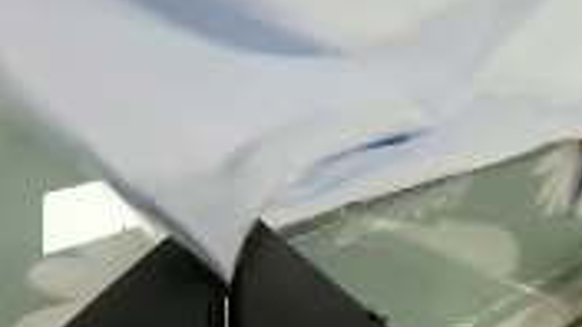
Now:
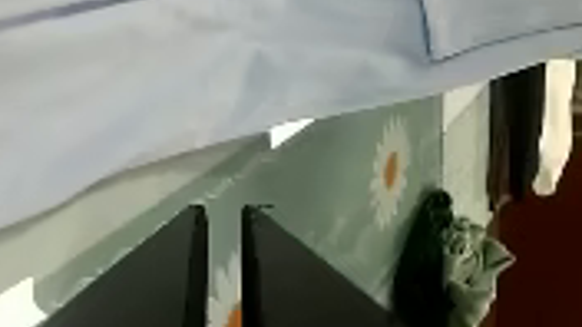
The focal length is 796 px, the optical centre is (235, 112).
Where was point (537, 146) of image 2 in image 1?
out of view
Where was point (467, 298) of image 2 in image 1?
out of view
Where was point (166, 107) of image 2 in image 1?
out of view
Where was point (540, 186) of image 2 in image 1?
out of view
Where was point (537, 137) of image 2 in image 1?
out of view
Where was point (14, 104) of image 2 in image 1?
out of view
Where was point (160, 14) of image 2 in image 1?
out of view
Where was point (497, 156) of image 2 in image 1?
out of view
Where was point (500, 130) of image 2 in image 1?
out of view
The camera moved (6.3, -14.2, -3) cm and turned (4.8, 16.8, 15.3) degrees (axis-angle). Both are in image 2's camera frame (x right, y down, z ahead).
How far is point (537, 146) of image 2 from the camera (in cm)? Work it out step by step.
Same point in image 1: out of view, so can't triangulate
Depth ≈ 135.9 cm
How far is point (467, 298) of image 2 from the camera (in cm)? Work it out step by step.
Same point in image 1: out of view, so can't triangulate
Depth ≈ 89.0 cm
